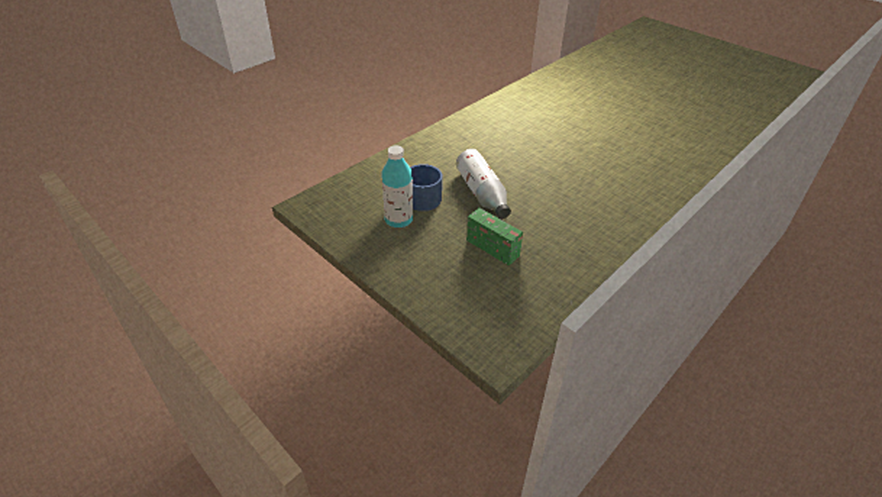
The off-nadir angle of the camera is 46°.
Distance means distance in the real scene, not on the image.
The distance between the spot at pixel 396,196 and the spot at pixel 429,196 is 98 mm.
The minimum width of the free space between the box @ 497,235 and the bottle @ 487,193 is 42 mm.
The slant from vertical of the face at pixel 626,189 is 90°.
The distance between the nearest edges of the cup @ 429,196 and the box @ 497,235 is 117 mm.
